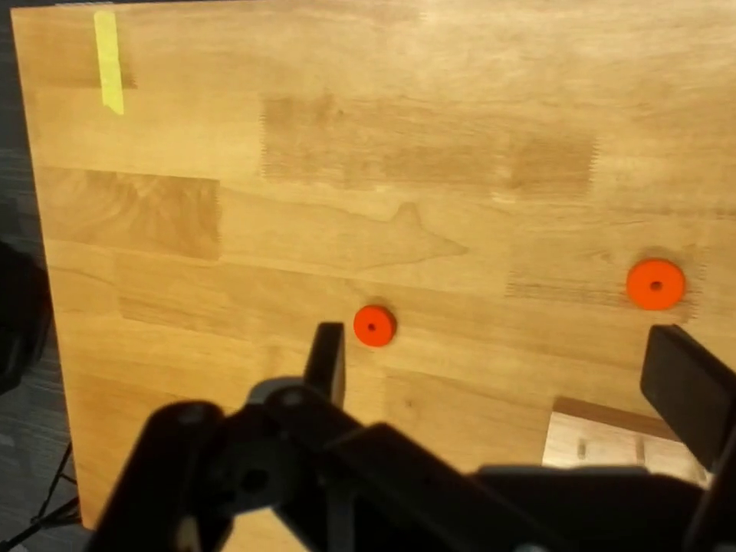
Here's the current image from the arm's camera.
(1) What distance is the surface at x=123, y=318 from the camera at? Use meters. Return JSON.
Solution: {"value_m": 0.614}
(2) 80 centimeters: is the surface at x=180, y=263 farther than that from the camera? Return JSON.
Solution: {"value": false}
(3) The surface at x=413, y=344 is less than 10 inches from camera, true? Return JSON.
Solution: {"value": false}
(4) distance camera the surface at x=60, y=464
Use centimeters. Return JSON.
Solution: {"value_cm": 187.7}
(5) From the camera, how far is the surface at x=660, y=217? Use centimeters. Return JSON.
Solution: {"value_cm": 38.8}
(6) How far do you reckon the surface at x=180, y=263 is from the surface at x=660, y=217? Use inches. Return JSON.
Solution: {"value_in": 16.9}
